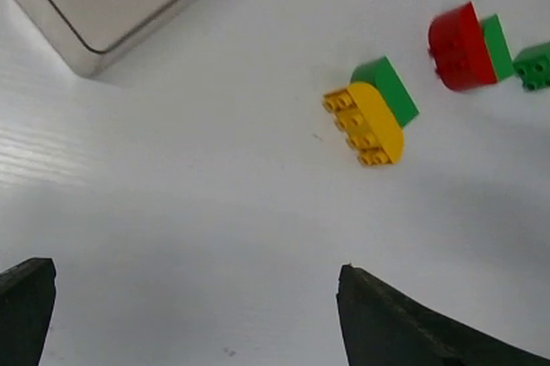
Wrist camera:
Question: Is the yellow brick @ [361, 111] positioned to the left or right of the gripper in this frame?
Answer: Right.

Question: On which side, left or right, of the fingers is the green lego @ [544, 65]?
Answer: Right.

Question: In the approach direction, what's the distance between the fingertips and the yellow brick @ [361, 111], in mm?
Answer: 192 millimetres.

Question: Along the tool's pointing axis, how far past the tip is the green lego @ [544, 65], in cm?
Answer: 26.5 centimetres.

